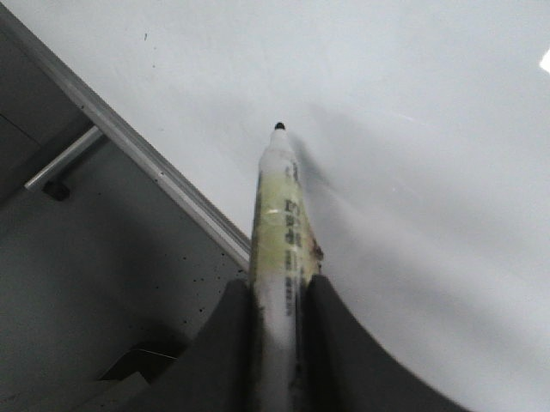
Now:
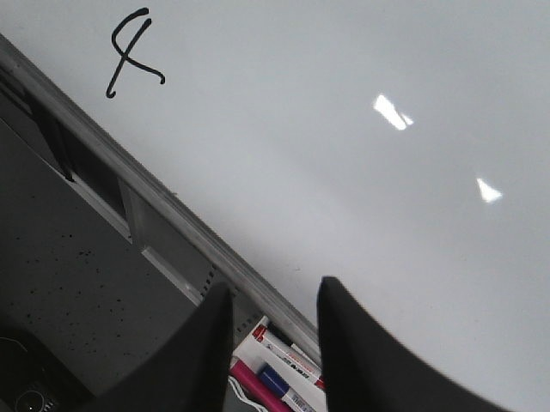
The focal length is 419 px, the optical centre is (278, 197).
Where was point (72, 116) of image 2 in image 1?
[225, 233]
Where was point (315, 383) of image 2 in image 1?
out of view
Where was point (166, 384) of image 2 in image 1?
on the gripper
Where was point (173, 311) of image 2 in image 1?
hidden
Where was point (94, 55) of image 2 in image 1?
[247, 164]
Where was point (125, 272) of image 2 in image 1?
hidden
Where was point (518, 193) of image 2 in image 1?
out of view
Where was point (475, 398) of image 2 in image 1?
on the gripper
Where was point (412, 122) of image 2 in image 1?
out of view
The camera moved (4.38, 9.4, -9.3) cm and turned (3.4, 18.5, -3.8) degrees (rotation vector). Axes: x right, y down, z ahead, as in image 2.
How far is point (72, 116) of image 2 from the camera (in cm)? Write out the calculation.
Same point in image 1: (225, 233)
Lens distortion: small
With the camera's turn undone = (225, 233) rotated by (-3.4, -18.5, 3.8) degrees = (72, 255)
Parallax in y = 255 - 116 = 139 px
Pixels from centre = 255 - 197 = 58 px
Depth = (focal length * move down - pixels from centre * move ahead) / parallax = (419 * 9.4 - 58 * (-9.3)) / 139 = (3938.6 - (-539.4)) / 139 = 4478 / 139 = 32.2 cm
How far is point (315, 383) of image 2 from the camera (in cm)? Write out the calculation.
Same point in image 1: out of view, so can't triangulate
Depth by eye: about 43.1 cm
